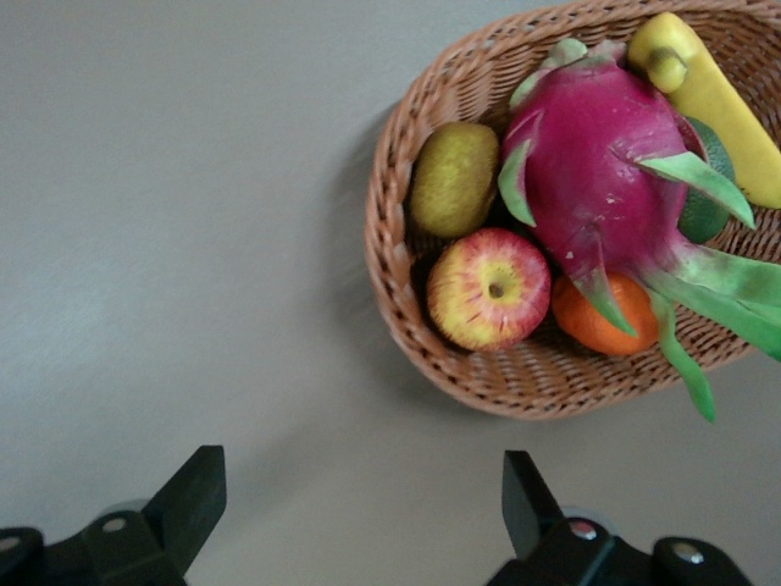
(1) How far does the TCP still need to travel forward to reach the level of the small orange fruit in inches? Number only.
Solution: 5.4
(2) Lateral offset, tool tip to the small orange fruit in inches?
Solution: right 5.0
(3) Which way is the banana from the gripper, left or right?
Solution: right
(4) Determine the left-right offset of the basket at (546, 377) from the fingertips. [inches]
Solution: right 4.4
(5) Move the jaws to point at the apple at (489, 281): how far each way in inches?
Solution: right 2.5 and up 2.5
(6) Need the vertical delta between the gripper's pointing axis and the banana in end-effector coordinates. [inches]
Solution: up 7.1
